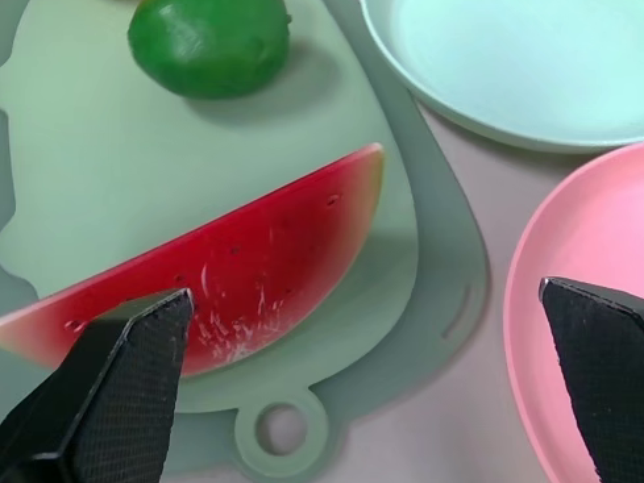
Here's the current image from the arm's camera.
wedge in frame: 1
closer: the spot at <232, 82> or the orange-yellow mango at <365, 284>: Orange-yellow mango not visible
